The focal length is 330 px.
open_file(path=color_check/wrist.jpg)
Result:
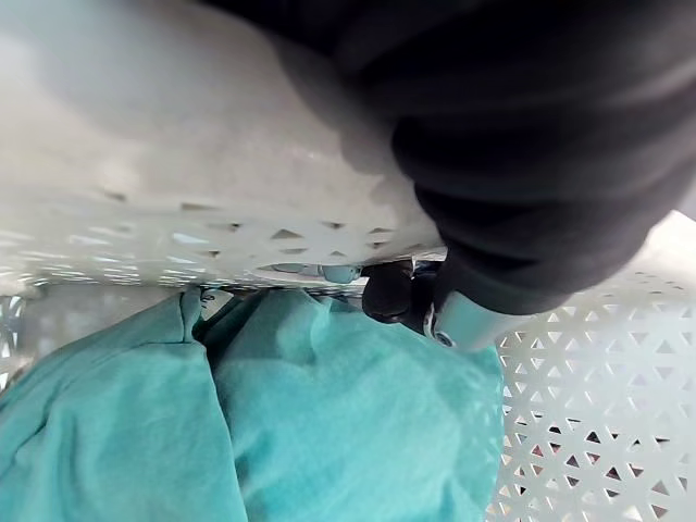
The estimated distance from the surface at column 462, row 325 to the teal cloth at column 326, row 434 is 76 millimetres.
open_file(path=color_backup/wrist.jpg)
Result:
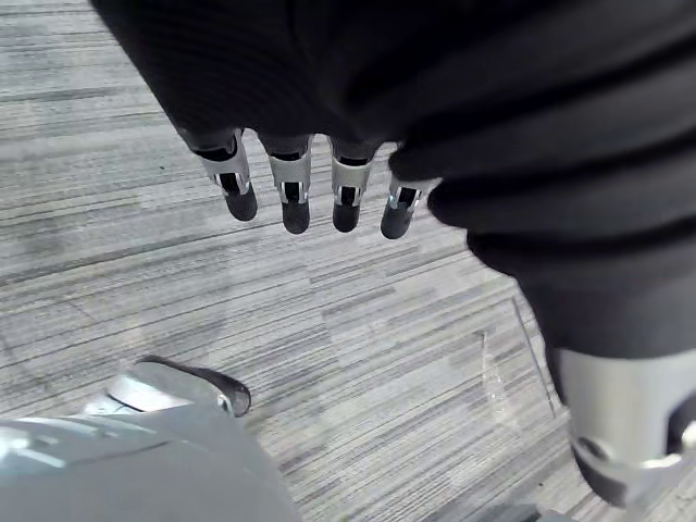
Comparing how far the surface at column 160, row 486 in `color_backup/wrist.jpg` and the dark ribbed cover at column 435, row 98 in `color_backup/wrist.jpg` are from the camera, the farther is the surface at column 160, row 486 in `color_backup/wrist.jpg`.
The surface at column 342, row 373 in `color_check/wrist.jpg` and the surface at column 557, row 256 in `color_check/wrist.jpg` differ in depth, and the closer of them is the surface at column 557, row 256 in `color_check/wrist.jpg`.
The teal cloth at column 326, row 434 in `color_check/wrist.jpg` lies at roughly 136 millimetres from the camera.
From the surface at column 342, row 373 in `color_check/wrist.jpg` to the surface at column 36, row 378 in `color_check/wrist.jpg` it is 128 millimetres.
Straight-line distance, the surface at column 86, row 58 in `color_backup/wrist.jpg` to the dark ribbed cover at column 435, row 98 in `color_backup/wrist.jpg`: 750 millimetres.
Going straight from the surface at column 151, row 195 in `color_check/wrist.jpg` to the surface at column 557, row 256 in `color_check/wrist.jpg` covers 77 millimetres.
